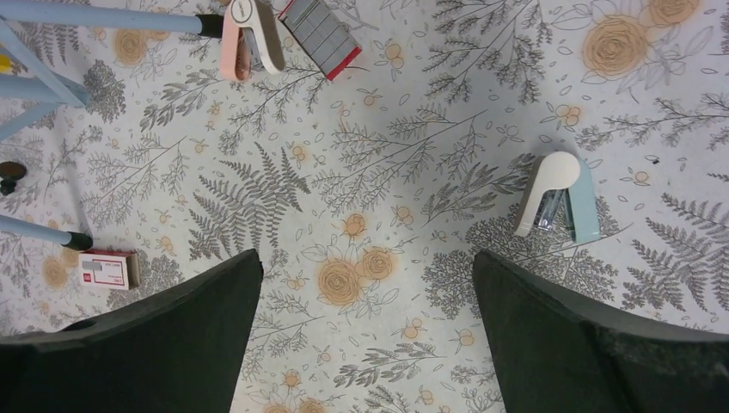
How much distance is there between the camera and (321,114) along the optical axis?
32.3cm

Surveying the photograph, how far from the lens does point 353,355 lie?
0.347 m

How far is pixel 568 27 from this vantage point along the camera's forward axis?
0.860 feet

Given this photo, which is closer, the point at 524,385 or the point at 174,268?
the point at 524,385

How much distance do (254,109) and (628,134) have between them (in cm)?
30.2

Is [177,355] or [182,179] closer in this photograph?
[177,355]

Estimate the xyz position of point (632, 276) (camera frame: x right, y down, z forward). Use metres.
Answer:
(0.196, 0.049, 0.273)

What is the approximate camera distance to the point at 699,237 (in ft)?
0.846

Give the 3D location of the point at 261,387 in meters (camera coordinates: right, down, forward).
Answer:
(-0.110, 0.183, 0.382)

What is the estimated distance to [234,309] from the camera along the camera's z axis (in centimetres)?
11.9

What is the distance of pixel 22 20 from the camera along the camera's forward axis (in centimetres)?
23.7

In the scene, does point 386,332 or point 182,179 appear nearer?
point 386,332

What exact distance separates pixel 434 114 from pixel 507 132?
0.189 feet

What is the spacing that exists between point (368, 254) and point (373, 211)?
3.9 centimetres

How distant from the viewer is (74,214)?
0.421 metres

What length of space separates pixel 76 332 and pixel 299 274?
0.283 m

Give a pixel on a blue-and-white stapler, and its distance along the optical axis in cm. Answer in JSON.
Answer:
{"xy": [560, 198], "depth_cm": 26.6}

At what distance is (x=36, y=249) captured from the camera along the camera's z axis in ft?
1.467
